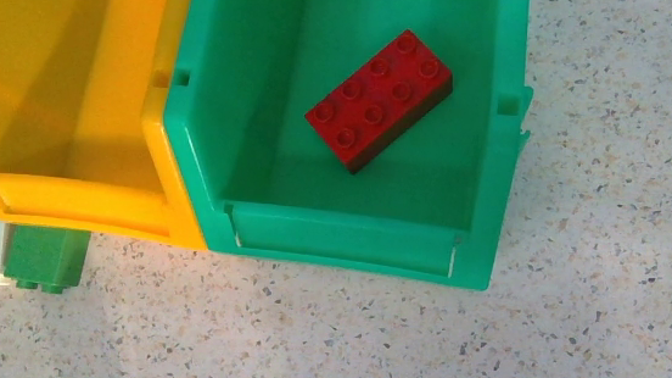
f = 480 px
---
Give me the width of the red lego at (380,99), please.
about 3.5 cm
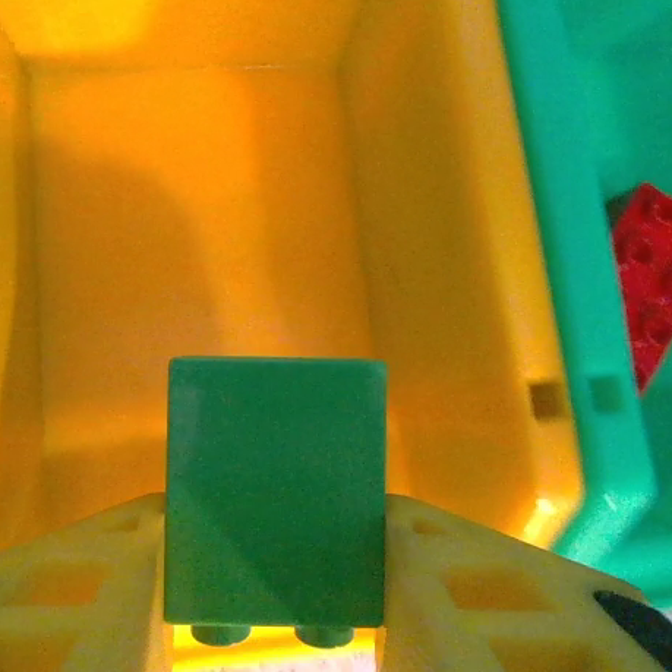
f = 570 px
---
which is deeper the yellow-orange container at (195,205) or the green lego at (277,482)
the yellow-orange container
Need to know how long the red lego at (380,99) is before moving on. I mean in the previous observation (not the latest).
about 6.3 cm
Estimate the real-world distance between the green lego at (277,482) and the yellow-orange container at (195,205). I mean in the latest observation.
about 11.5 cm
